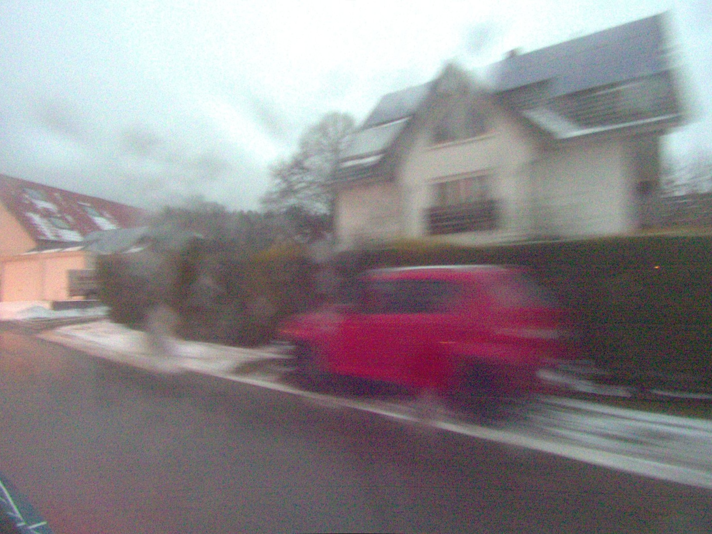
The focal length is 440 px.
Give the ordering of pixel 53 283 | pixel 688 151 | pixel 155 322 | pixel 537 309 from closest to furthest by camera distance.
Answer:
pixel 537 309
pixel 688 151
pixel 155 322
pixel 53 283

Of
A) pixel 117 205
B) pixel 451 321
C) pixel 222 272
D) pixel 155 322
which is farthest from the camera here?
pixel 117 205

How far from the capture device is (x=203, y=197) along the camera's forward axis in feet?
89.7

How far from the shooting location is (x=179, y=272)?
1088 centimetres

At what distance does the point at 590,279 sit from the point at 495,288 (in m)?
1.78

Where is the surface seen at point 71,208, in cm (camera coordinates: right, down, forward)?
(-2327, -469, 3612)

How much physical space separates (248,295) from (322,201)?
22.2m

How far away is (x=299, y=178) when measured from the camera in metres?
36.3

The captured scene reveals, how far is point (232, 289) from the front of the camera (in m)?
9.59

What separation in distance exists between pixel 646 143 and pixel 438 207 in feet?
31.2

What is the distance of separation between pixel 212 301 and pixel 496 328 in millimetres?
7420

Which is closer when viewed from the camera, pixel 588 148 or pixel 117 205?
pixel 588 148

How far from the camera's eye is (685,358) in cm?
503

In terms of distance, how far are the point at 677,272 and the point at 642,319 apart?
0.63 metres

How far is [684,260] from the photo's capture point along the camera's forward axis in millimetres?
5038

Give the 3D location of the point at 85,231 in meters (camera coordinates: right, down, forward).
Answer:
(-21.02, -2.70, 34.31)

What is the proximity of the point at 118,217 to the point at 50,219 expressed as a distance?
26.3ft

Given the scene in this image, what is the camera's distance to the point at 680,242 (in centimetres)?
506

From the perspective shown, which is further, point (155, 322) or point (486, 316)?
point (155, 322)

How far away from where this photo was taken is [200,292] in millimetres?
10292

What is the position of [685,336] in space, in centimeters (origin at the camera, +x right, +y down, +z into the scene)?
(371, 76, 503)

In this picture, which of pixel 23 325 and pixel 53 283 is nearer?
pixel 23 325

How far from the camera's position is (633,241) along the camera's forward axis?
206 inches
